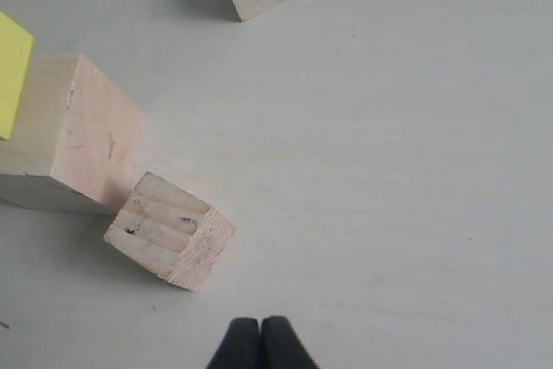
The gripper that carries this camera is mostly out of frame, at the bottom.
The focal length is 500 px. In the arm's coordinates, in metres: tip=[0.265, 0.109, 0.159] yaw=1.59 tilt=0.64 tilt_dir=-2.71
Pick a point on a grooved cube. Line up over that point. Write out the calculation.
Grooved cube: pixel (170, 231)
Going straight down, the gripper lands at: (337, 340)
Offset right in the image: about -0.090 m
Offset up in the image: about 0.061 m
Image right, in the arm's axes = (cos(yaw), sin(yaw)) = (cos(1.59), sin(1.59)) = (-0.019, 1.000)
Image up, in the arm's axes = (-sin(yaw), cos(yaw)) = (-1.000, -0.019)
Move = offset right * image right + offset up * image up = -0.090 * (-0.019, 1.000) + 0.061 * (-1.000, -0.019) = (-0.059, -0.091) m
Goal = tip + move = (0.265, 0.109) + (-0.059, -0.091) = (0.206, 0.018) m
Distance to move = sqrt((-0.059)^2 + (-0.091)^2) = 0.108 m
Lined up already (within 0.02 m)? 0.108 >= 0.02, so no
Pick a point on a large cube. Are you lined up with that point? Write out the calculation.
Large cube: pixel (53, 135)
Going straight down, the gripper lands at: (337, 340)
Offset right in the image: about -0.151 m
Offset up in the image: about 0.113 m
Image right, in the arm's axes = (cos(yaw), sin(yaw)) = (cos(1.59), sin(1.59)) = (-0.019, 1.000)
Image up, in the arm's axes = (-sin(yaw), cos(yaw)) = (-1.000, -0.019)
Move = offset right * image right + offset up * image up = -0.151 * (-0.019, 1.000) + 0.113 * (-1.000, -0.019) = (-0.110, -0.153) m
Goal = tip + move = (0.265, 0.109) + (-0.110, -0.153) = (0.155, -0.044) m
Distance to move = sqrt((-0.110)^2 + (-0.153)^2) = 0.188 m
Lined up (within 0.02 m)? 0.188 >= 0.02, so no
